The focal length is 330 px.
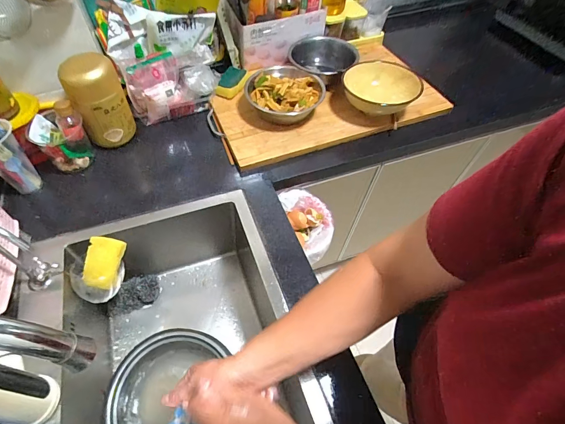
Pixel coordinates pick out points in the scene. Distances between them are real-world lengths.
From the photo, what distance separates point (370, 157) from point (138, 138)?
55.3cm

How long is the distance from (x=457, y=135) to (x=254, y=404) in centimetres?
77.5

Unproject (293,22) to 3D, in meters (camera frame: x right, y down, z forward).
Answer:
(0.023, -0.475, 0.825)

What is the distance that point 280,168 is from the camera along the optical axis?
0.721 m

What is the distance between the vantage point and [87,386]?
0.604 meters

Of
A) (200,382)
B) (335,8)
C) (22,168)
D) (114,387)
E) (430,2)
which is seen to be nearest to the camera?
(200,382)

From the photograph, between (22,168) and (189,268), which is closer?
(22,168)

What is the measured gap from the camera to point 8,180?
0.603m

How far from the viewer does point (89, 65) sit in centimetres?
61.4

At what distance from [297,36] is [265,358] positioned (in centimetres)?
80.1

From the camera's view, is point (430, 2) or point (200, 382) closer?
point (200, 382)

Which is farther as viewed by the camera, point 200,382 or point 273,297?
point 273,297

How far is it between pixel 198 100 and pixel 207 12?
189 mm

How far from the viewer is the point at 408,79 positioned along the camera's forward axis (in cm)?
82.8

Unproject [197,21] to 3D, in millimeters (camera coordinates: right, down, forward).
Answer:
(-190, -423, 706)

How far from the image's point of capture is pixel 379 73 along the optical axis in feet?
2.673

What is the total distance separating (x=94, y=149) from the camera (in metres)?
0.712

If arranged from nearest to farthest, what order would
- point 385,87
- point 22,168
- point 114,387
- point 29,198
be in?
point 114,387, point 22,168, point 29,198, point 385,87

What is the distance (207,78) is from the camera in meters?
0.766

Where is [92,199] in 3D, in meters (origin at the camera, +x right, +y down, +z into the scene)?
(-0.470, -0.031, 0.758)

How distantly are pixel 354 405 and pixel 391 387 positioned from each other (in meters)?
0.188

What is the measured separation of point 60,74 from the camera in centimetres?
59.2

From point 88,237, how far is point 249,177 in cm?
34.6
